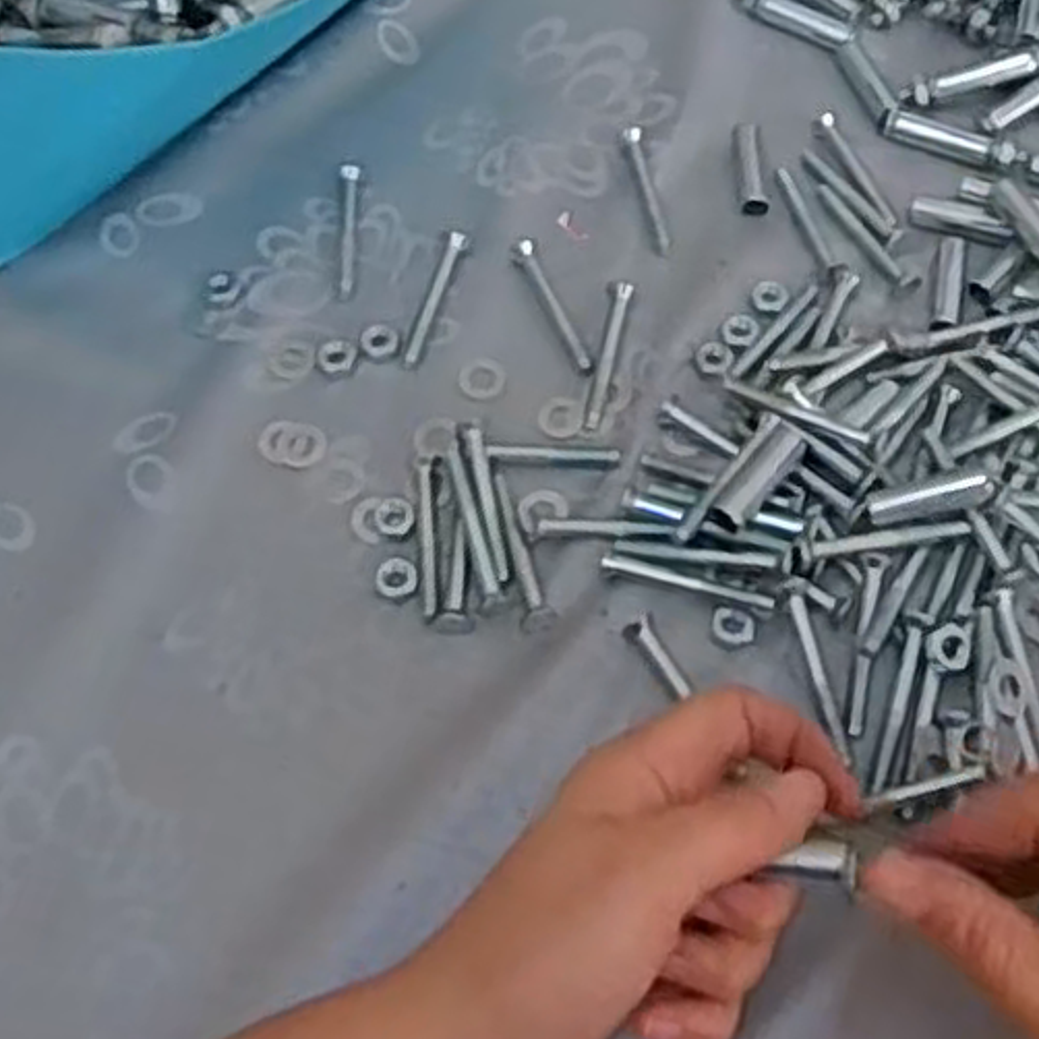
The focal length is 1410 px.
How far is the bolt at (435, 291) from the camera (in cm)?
50.6
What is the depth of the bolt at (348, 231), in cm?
51.7
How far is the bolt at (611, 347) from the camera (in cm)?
49.3
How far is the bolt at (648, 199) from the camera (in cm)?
52.9
